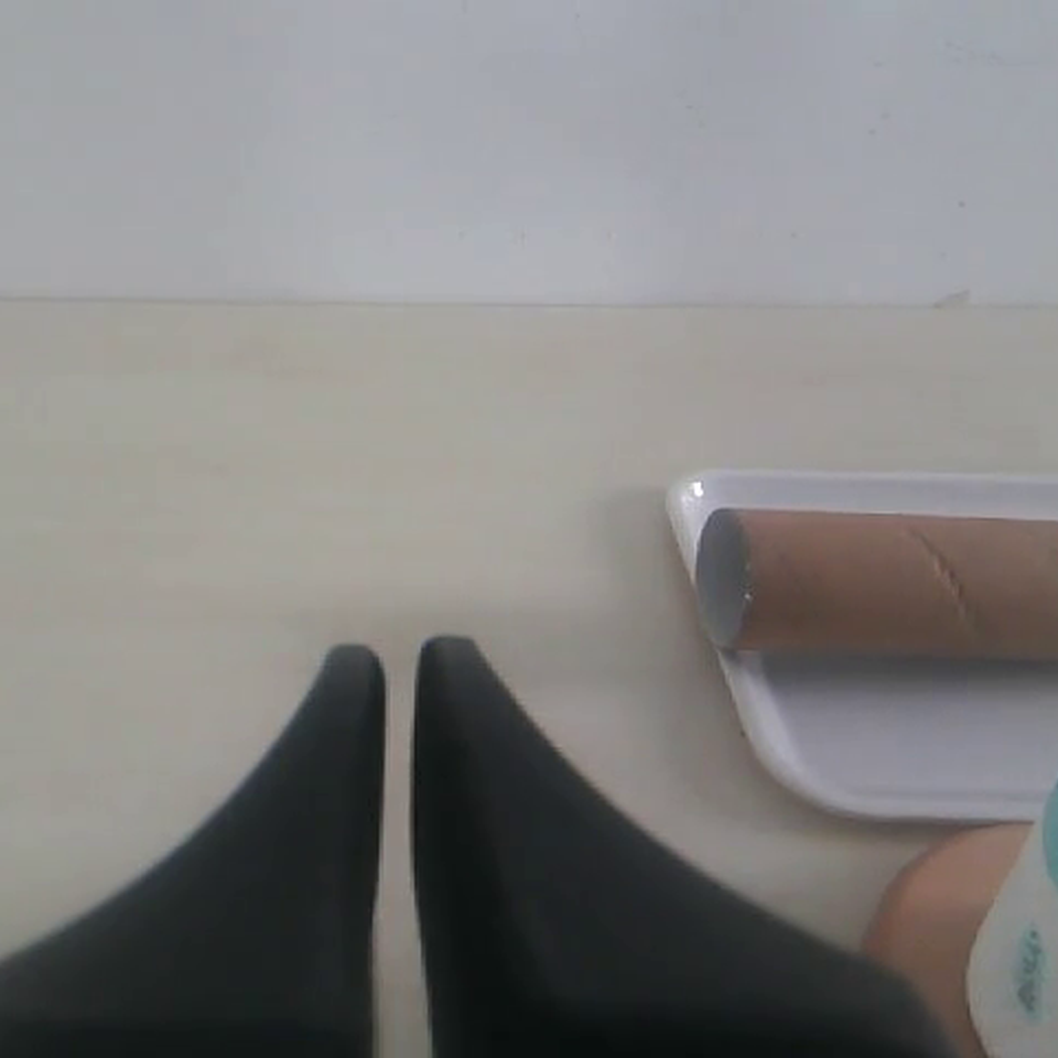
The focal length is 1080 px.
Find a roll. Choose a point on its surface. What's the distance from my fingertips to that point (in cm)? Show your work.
Where the fingertips would meet: at (414, 768), depth ~ 12.0 cm
Roll: at (920, 585), depth ~ 37.5 cm
Ahead = object depth - fingertip depth = 37.5 - 12.0 = 25.5 cm
Right of the fingertips ~ 17.7 cm
Down from the fingertips ~ 0.4 cm
Straight-line distance = sqrt(ahead**2 + right**2 + down**2) = sqrt(25.5**2 + 17.7**2 + 0.4**2) = 31.0 cm
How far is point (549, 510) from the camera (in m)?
0.49
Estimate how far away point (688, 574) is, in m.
0.45
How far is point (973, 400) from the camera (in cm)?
58.2
